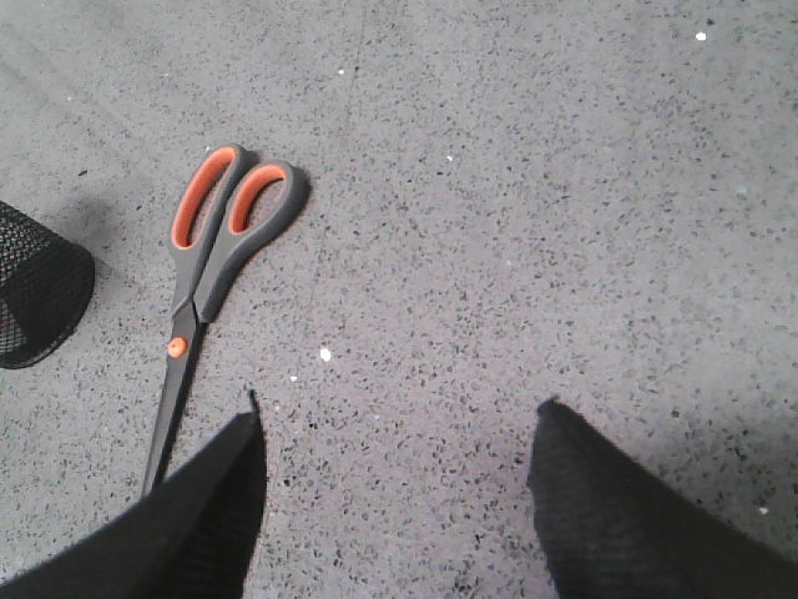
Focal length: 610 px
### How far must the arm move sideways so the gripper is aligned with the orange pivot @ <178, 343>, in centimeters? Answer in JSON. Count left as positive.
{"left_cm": 10.8}

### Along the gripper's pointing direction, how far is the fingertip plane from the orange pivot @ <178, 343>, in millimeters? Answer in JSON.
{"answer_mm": 174}

